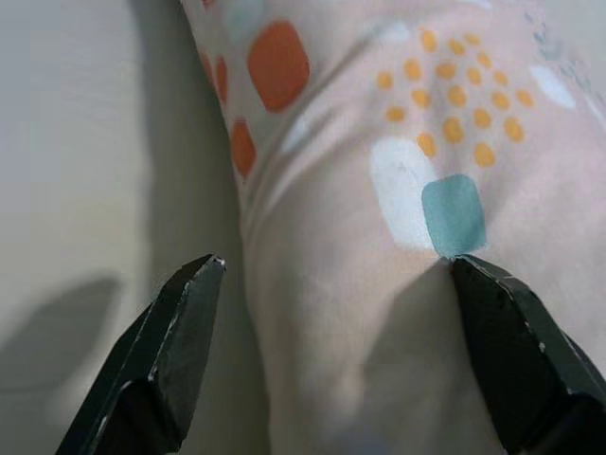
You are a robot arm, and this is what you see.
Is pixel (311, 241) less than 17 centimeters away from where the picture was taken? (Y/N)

Y

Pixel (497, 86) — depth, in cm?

12.7 centimeters

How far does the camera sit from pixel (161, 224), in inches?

7.5 inches

